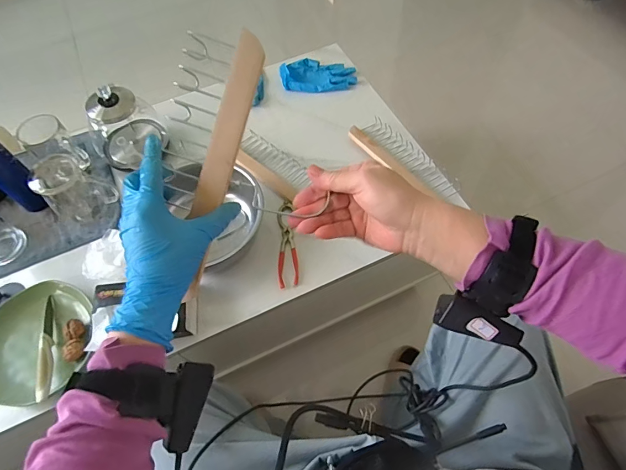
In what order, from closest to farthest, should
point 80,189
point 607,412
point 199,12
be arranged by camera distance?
point 607,412 → point 80,189 → point 199,12

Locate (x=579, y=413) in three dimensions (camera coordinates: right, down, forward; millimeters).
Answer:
(402, 269, 581)

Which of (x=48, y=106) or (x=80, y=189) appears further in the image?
(x=48, y=106)

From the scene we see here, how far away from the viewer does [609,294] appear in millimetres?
289

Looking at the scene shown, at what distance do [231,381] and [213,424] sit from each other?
39.4cm

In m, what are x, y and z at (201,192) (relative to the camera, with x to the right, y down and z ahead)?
(-0.109, -0.042, 0.384)

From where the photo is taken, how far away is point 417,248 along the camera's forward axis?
0.349 metres

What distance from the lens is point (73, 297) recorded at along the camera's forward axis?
69.0cm

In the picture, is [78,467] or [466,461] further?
[466,461]

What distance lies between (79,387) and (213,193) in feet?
0.640

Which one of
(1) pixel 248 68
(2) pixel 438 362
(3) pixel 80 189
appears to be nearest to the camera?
(1) pixel 248 68

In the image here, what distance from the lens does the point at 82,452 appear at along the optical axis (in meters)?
0.253

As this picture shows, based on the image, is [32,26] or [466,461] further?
[32,26]

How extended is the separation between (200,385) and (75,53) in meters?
1.957

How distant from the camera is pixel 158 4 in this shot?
1.882m

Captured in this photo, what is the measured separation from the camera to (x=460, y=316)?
33.8 centimetres

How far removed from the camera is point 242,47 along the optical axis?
1.170ft

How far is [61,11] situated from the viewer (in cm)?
188.0

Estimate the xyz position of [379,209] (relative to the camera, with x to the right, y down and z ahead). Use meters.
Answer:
(0.059, -0.023, 0.342)

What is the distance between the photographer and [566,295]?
0.990 feet

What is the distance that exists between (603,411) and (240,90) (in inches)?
25.45

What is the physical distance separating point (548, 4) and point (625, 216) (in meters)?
0.893

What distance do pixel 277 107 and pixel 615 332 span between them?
795 millimetres
